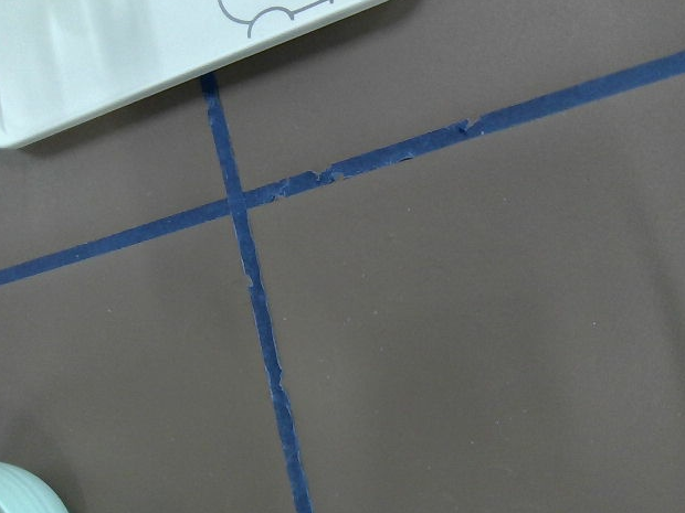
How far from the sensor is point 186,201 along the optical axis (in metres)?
0.30

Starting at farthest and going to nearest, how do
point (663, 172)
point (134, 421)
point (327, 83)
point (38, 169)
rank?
point (38, 169) → point (134, 421) → point (327, 83) → point (663, 172)

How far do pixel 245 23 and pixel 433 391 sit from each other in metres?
0.23

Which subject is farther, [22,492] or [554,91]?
[22,492]

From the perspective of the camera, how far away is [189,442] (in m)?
0.30

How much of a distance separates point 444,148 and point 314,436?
167 millimetres

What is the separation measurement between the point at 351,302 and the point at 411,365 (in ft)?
0.15

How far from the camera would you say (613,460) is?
235 mm

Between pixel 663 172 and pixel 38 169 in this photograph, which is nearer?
pixel 663 172

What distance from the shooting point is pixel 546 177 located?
0.24 meters

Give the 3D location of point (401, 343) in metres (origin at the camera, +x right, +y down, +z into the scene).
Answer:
(0.030, 0.045, 0.263)

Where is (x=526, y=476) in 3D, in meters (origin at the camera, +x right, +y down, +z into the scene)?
(0.088, 0.106, 0.245)

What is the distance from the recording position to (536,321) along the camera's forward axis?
0.24m

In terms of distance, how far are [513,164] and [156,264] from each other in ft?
0.68

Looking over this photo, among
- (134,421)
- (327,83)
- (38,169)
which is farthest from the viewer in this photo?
(38,169)

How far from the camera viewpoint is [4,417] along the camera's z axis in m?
0.34

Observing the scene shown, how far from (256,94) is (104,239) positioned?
13.1cm

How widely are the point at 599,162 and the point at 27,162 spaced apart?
34.1 cm

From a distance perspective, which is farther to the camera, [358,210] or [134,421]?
[134,421]

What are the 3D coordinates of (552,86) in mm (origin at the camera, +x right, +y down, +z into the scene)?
(101, -82, 245)

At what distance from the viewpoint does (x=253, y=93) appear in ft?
0.95

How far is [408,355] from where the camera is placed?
26.2 cm

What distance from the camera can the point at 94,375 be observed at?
0.32m
